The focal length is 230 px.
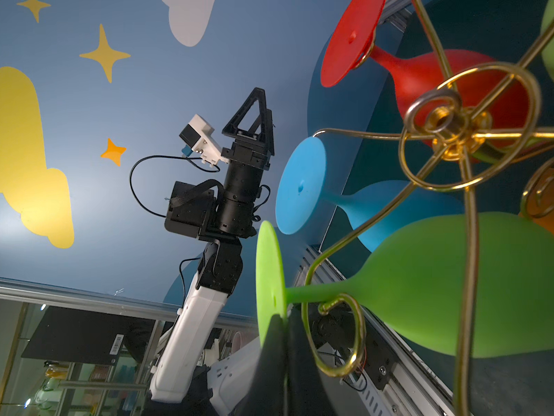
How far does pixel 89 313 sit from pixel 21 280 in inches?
8.28

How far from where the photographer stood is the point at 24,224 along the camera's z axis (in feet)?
1.905

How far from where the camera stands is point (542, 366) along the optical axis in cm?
27.9

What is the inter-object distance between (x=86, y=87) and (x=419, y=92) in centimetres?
68.5

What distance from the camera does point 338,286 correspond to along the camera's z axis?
126mm

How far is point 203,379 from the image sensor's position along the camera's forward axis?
43.6 cm

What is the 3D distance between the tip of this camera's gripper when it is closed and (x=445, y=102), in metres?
0.115

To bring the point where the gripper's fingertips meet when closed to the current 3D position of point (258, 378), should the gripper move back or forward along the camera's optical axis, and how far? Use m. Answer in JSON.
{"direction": "back", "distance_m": 0.028}

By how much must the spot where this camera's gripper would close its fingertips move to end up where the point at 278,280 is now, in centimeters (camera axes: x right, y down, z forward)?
(0.0, -1.5, 0.3)

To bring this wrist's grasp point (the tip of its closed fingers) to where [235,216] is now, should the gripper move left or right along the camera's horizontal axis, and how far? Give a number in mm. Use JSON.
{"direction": "left", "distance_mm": 66}

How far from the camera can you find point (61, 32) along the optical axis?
0.495 metres

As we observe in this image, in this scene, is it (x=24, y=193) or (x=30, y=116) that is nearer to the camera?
(x=30, y=116)

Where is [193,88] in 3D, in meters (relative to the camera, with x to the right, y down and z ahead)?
(-0.217, -0.292, 0.593)

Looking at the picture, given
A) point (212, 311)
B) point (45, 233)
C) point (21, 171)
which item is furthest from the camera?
point (45, 233)

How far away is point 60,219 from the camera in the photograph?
598 millimetres

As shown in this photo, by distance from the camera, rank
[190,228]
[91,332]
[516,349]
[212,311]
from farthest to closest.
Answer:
[91,332] → [212,311] → [190,228] → [516,349]

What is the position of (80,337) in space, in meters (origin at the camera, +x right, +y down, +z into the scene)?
(-0.594, 0.363, 0.748)

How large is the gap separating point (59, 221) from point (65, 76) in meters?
0.326

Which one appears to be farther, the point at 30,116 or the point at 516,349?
the point at 30,116

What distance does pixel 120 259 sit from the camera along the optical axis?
26.21 inches

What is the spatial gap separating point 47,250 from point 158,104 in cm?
44.6

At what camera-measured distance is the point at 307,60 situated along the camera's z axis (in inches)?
25.32

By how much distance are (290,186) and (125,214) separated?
60.0cm

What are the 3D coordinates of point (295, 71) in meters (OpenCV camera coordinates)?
(0.055, -0.367, 0.645)

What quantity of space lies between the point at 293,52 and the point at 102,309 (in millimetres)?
850

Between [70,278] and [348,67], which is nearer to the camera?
[348,67]

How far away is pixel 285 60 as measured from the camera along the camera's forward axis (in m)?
0.629
